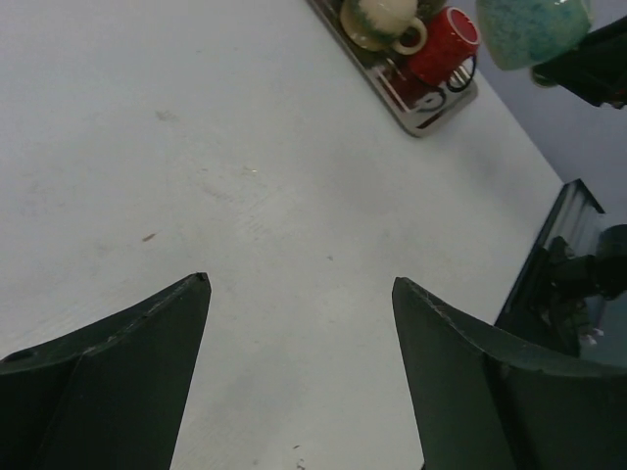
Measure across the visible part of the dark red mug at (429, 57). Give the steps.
Real size ~ 16.3 cm
Edges: (395, 89), (471, 20)
Size in pixels = sqrt((471 - 395)**2 + (89 - 20)**2) = 103 px
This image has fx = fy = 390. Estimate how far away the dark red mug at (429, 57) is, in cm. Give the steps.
Distance from the camera = focal length * real size / size in pixels = 390 * 16.3 / 103 = 61.7 cm
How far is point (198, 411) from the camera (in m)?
0.305
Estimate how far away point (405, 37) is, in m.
0.590
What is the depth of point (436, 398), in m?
0.097
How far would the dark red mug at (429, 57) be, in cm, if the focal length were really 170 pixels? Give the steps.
Distance from the camera = focal length * real size / size in pixels = 170 * 16.3 / 103 = 26.9 cm
